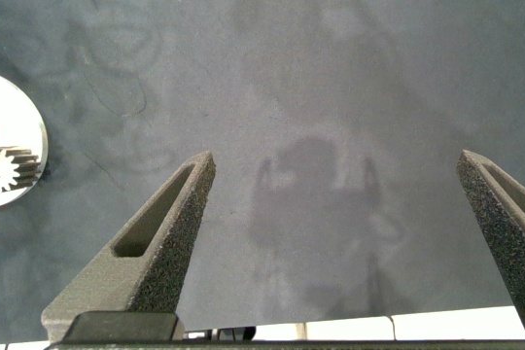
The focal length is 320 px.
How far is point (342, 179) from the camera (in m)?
0.333
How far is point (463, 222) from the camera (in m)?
0.344
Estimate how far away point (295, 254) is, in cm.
34.1
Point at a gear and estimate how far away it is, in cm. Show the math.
Location: (16, 164)
Endpoints: (15, 147), (15, 189)
Span in pixels = 189 - 147 = 42 px
Physical span: about 4.0 cm
Distance = focal length * physical span / span in pixels = 320 * 4.0 / 42 = 30.5 cm
